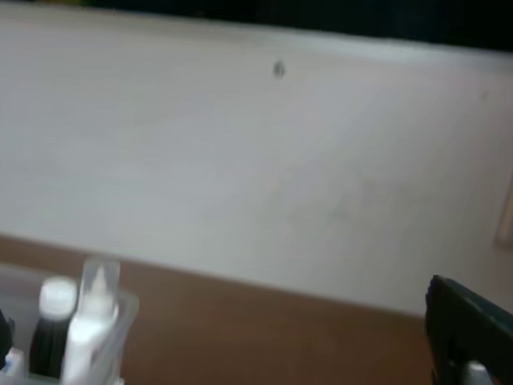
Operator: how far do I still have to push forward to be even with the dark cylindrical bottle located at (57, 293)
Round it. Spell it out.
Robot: twenty centimetres
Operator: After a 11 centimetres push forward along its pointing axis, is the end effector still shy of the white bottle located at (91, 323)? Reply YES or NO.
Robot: YES
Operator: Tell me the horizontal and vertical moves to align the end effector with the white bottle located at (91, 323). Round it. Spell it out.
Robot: nine centimetres to the left; twenty centimetres down
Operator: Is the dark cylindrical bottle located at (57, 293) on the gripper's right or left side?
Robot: left
